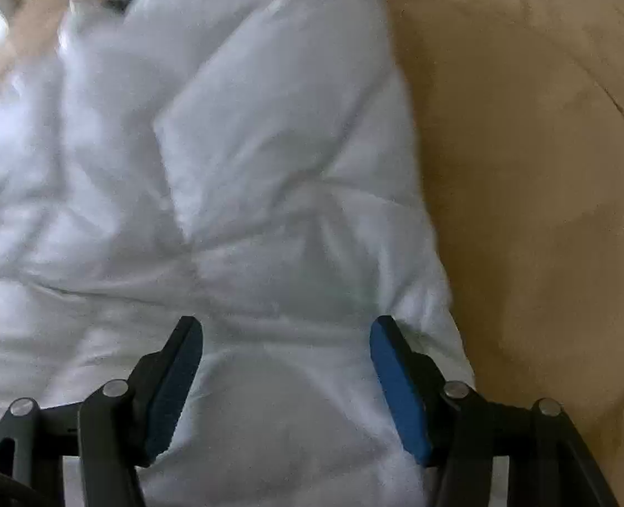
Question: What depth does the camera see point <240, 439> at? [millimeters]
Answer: approximately 108 mm

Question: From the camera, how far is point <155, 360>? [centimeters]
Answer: approximately 8.5 cm

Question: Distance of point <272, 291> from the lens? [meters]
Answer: approximately 0.126 m

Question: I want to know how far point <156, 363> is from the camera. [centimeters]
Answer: approximately 8.5 cm

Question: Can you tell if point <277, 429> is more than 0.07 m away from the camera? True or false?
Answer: true

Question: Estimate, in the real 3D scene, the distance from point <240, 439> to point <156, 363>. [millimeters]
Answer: approximately 46 mm

